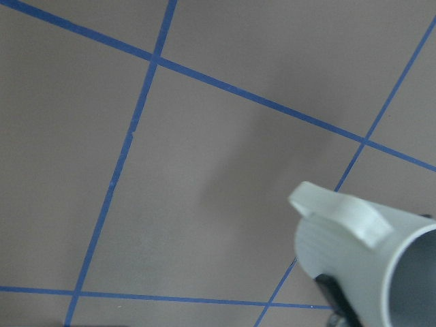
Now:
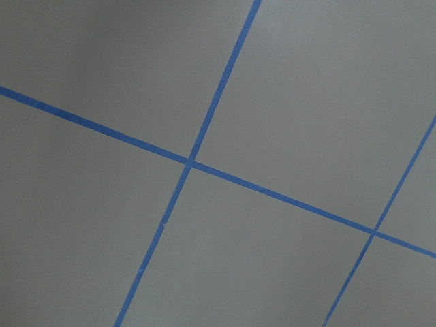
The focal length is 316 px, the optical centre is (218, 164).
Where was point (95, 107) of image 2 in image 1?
out of view
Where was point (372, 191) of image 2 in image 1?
[365, 94]
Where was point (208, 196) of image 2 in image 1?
[180, 100]
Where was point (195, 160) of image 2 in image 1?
[162, 56]
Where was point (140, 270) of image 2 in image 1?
[112, 183]
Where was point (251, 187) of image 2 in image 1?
[228, 89]
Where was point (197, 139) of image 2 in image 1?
[162, 29]
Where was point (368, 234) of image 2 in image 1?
[359, 143]
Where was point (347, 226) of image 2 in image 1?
[335, 134]
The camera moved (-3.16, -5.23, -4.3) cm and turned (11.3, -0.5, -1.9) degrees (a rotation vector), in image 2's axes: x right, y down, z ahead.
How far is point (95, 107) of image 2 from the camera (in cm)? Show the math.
In image 1: out of view, so can't triangulate
Depth ~ 40.9 cm
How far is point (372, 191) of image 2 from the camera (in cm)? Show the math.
In image 1: (365, 94)
Lens distortion: small
With the camera's turn undone = (365, 94) rotated by (-11.3, 0.5, 1.9) degrees = (366, 162)
Shift in y = 162 - 191 = -29 px
Pixels from centre = 162 - 164 = -2 px
Depth = (focal length * move down - pixels from centre * move ahead) / shift = (316 * (-5.23) - (-2) * (-4.3)) / (-29) = (-1652.68 - 8.6) / (-29) = -1661.28 / (-29) = 57.3 cm
